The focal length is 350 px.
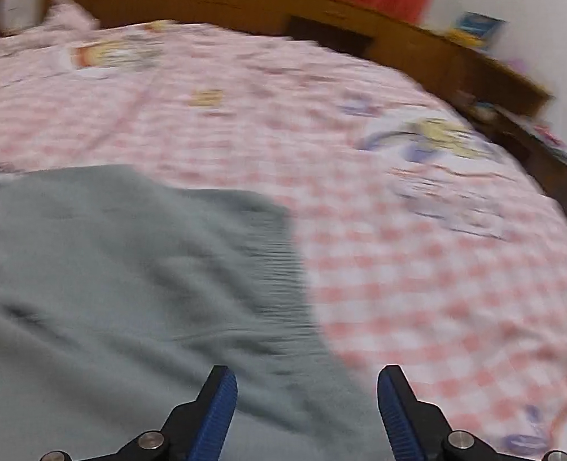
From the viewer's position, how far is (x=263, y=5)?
1.813m

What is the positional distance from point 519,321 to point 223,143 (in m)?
0.386

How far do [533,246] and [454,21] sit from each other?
280.0 centimetres

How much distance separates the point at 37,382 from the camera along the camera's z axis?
173 millimetres

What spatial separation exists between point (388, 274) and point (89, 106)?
0.490m

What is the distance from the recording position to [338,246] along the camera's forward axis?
330mm

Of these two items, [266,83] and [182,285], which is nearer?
[182,285]

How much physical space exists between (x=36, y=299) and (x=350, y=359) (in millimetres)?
245

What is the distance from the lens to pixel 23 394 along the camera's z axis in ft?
0.541

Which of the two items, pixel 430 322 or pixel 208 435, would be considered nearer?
pixel 208 435

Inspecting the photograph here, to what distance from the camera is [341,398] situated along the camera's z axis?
0.202 metres

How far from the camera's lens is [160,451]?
2.49 inches

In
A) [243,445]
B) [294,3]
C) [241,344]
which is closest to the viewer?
[243,445]

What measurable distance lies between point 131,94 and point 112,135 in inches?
4.47

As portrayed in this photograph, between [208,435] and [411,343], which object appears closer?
[208,435]

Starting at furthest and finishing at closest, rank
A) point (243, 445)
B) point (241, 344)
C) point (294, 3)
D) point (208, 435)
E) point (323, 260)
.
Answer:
1. point (294, 3)
2. point (323, 260)
3. point (241, 344)
4. point (243, 445)
5. point (208, 435)

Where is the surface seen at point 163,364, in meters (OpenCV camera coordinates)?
(-0.077, 0.082, 0.199)

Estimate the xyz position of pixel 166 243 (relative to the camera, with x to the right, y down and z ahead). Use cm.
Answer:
(-9.2, 0.8, 26.5)

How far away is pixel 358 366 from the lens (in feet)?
0.768

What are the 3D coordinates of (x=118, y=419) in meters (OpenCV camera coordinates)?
(-0.100, 0.106, 0.166)

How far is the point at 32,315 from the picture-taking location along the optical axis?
20.0 cm

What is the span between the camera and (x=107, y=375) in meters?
0.182

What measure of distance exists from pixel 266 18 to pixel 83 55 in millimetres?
1573
